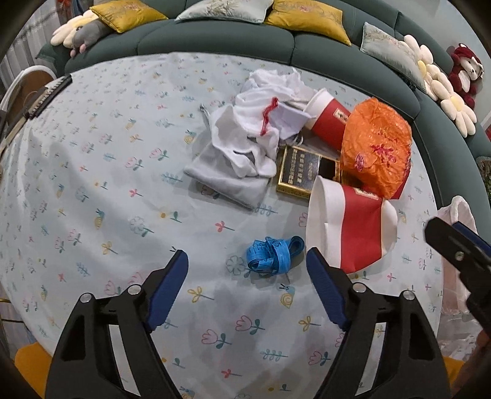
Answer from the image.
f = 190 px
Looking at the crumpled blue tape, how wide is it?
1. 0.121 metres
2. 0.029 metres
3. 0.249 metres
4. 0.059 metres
2
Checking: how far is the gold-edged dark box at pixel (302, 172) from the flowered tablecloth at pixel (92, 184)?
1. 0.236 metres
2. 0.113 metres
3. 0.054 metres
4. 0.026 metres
1
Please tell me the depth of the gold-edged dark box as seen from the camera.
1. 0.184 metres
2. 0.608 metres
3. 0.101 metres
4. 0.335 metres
1
